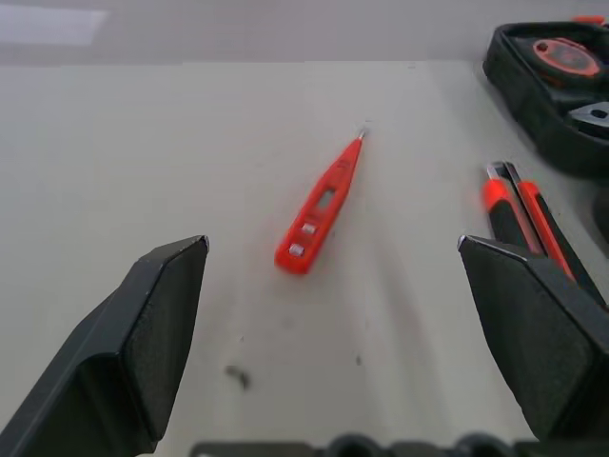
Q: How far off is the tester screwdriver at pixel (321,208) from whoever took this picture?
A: Around 19.5 cm.
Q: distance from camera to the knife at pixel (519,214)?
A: Around 19.7 cm.
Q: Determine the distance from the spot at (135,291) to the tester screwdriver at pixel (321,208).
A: Around 13.4 cm.
